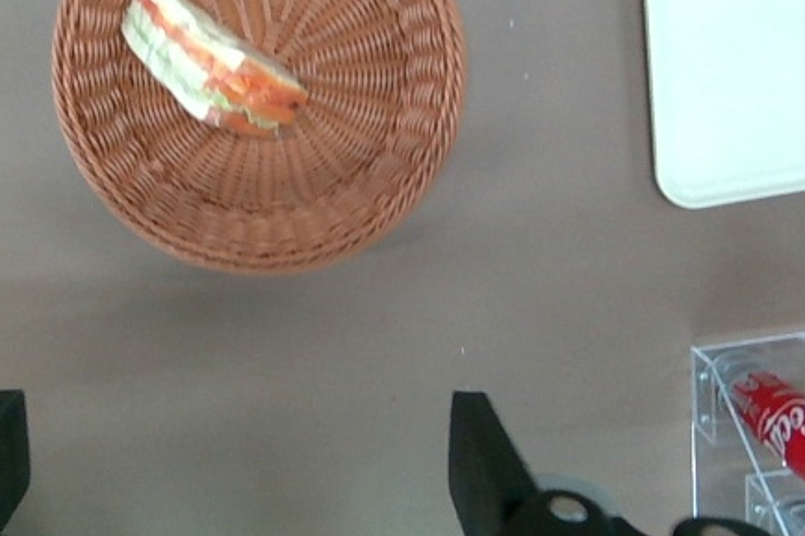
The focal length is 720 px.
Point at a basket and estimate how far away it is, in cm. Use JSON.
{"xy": [256, 191], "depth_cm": 57.4}
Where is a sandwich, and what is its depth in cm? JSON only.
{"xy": [210, 56], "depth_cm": 47.9}
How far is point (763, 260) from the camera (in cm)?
59.8
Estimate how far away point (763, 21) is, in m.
0.55
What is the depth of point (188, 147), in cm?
56.7
